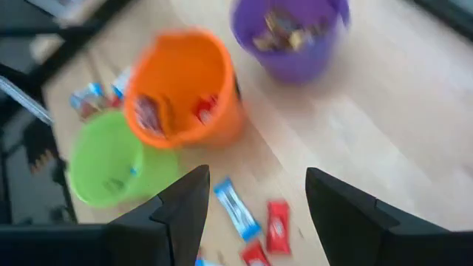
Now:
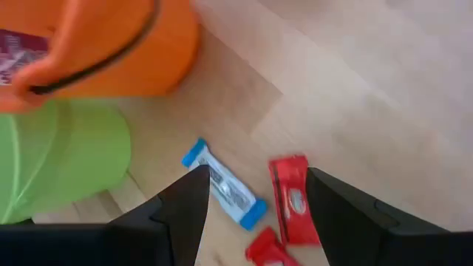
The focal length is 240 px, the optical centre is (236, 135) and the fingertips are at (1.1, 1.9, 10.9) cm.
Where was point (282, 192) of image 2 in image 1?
[271, 220]
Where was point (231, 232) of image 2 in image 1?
[233, 240]
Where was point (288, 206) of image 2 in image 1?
[273, 229]
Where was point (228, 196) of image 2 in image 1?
[239, 217]
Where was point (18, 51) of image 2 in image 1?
[149, 110]
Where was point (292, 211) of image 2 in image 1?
[274, 232]
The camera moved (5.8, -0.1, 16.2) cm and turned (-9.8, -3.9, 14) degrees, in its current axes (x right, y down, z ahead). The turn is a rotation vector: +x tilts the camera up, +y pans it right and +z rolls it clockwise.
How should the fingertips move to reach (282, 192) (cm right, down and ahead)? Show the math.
In image 1: (271, 220)
Lens distortion: small
With the camera's turn undone = (271, 220) rotated by (9.8, 3.9, -14) degrees = (300, 165)
Disparity in y = 165 - 192 = -27 px
Pixels from centre = 165 - 135 = 30 px
Depth = (focal length × move down - pixels from centre × move ahead) / disparity = (240 × (-0.1) - 30 × 16.2) / (-27) = (-24 - 486) / (-27) = -510 / (-27) = 18.9 cm
Right of the camera = (x - centre x) × depth / focal length = (282 - 236) × 18.9 / 240 = 3.6 cm
Down from the camera = (y - centre y) × depth / focal length = (192 - 135) × 18.9 / 240 = 4.5 cm
Offset = (right, down, depth) - fingertips = (3.6, 4.5, 18.9) - (1.1, 1.9, 10.9) = (2.5, 2.6, 8.0) cm
Between the fingers? no
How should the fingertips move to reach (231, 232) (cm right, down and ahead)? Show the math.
In image 1: (233, 240)
Lens distortion: small
With the camera's turn undone = (233, 240) rotated by (9.8, 3.9, -14) degrees = (268, 191)
Disparity in y = 191 - 232 = -41 px
Pixels from centre = 191 - 135 = 56 px
Depth = (focal length × move down - pixels from centre × move ahead) / disparity = (240 × (-0.1) - 56 × 16.2) / (-41) = (-24 - 907.2) / (-41) = -931.2 / (-41) = 22.7 cm
Right of the camera = (x - centre x) × depth / focal length = (231 - 236) × 22.7 / 240 = -0.5 cm
Down from the camera = (y - centre y) × depth / focal length = (232 - 135) × 22.7 / 240 = 9.2 cm
Offset = (right, down, depth) - fingertips = (-0.5, 9.2, 22.7) - (1.1, 1.9, 10.9) = (-1.6, 7.3, 11.8) cm
Between the fingers? no
